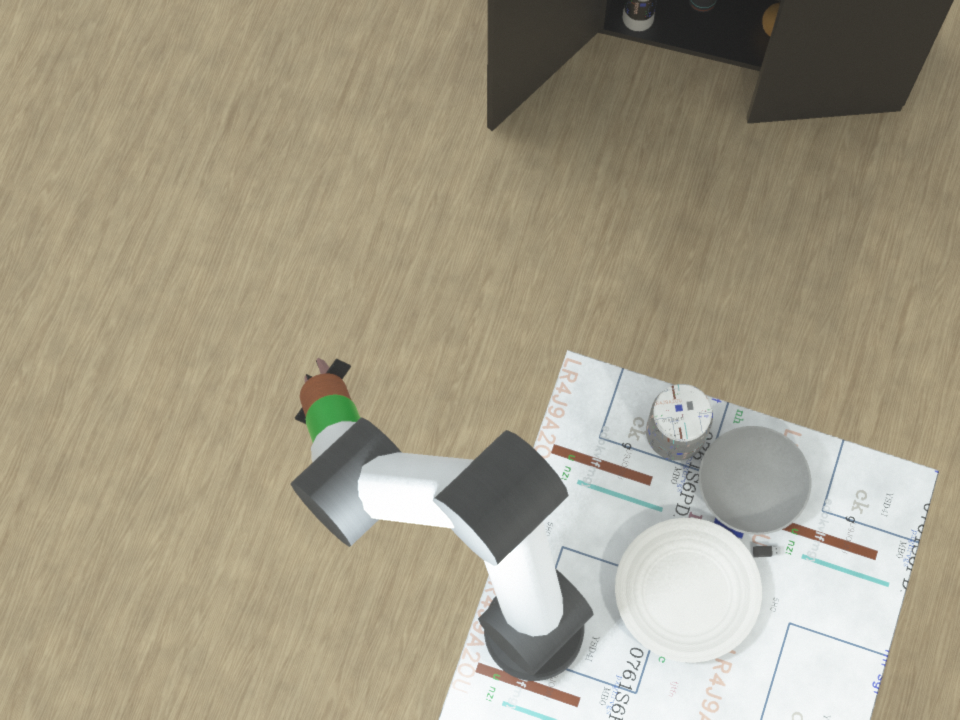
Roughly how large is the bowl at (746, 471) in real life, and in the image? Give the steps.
Physical size ≈ 15.5 cm
Opposite edges: (715, 440), (794, 519)
Size in the image = √((794 − 715)² + (519 − 440)²) = 112 px
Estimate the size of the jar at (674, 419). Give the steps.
Physical size ≈ 8.4 cm
Opposite edges: (650, 410), (707, 433)
Size in the image = √((707 − 650)² + (433 − 410)²) = 61 px
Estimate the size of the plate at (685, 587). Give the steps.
Physical size ≈ 20.1 cm
Opposite edges: (636, 537), (740, 642)
Size in the image = √((740 − 636)² + (642 − 537)²) = 148 px
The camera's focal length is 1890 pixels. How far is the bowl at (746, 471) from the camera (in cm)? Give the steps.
Depth = focal length × physical size / size in the image = 1890 × 15.5 / 112 = 261.6 cm
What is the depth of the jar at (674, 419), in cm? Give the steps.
Depth = focal length × physical size / size in the image = 1890 × 8.4 / 61 = 260.3 cm
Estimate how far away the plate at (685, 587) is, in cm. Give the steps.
Depth = focal length × physical size / size in the image = 1890 × 20.1 / 148 = 256.7 cm
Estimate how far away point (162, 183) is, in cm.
354.3
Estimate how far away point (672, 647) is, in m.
2.576
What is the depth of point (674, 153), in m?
3.563
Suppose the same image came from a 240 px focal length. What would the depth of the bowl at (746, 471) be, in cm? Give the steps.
Depth = focal length × physical size / size in the image = 240 × 15.5 / 112 = 33.2 cm
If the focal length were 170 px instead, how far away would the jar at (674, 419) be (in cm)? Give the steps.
Depth = focal length × physical size / size in the image = 170 × 8.4 / 61 = 23.4 cm
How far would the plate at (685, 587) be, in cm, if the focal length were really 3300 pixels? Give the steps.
Depth = focal length × physical size / size in the image = 3300 × 20.1 / 148 = 448.2 cm
